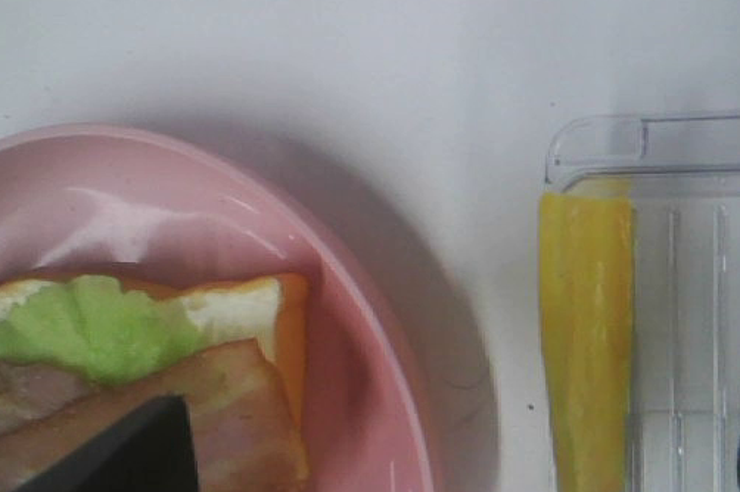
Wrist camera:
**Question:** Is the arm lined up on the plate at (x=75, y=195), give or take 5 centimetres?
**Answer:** No

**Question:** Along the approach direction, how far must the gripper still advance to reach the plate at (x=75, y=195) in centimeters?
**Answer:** 11.3

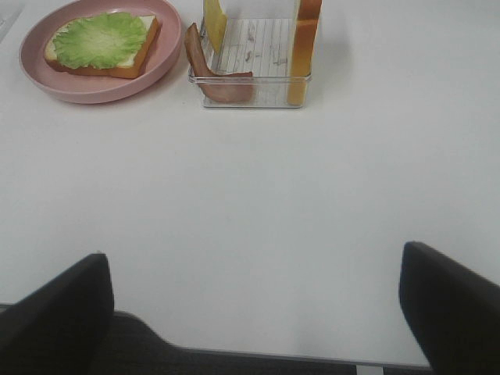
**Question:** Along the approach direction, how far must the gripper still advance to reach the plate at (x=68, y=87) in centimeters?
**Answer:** 38.5

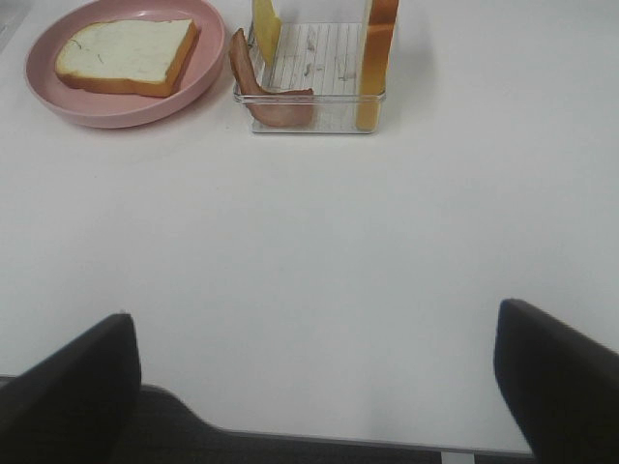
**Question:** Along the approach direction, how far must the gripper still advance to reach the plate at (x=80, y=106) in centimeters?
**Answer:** 38.8

